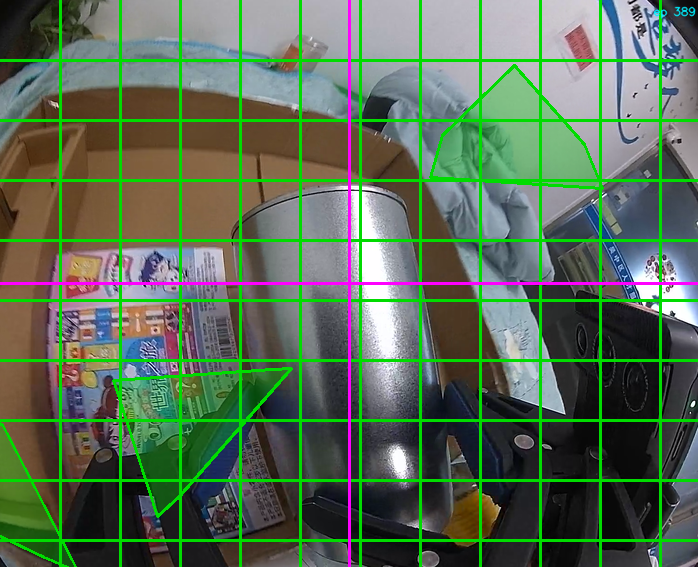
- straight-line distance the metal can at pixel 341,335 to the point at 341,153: 29.3 cm
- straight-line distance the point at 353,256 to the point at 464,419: 7.0 cm
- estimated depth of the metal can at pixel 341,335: 9.2 cm
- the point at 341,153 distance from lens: 32.6 cm
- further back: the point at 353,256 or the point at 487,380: the point at 487,380
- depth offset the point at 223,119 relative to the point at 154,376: 10.3 cm
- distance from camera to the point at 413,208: 33.4 cm
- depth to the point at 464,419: 8.7 cm
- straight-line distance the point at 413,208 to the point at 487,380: 21.3 cm
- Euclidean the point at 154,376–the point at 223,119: 23.7 cm
